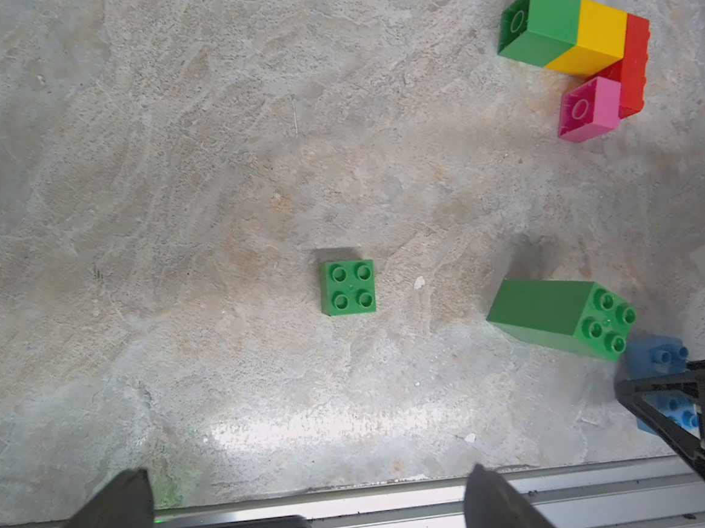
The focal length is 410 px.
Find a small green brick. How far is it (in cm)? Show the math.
Position in the image: (348, 276)
Endpoints: (321, 289), (374, 285)
Size in the image = sqrt((374 - 321)^2 + (289 - 285)^2) = 53 px
Physical size: about 3.4 cm
Distance from the camera = focal length * physical size / size in the image = 410 * 3.4 / 53 = 26.3 cm
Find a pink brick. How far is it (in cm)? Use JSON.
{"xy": [590, 105], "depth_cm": 28.7}
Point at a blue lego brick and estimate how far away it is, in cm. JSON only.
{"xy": [655, 356], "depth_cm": 30.3}
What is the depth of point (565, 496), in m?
0.30
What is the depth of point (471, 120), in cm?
28.9
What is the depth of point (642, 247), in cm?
31.4
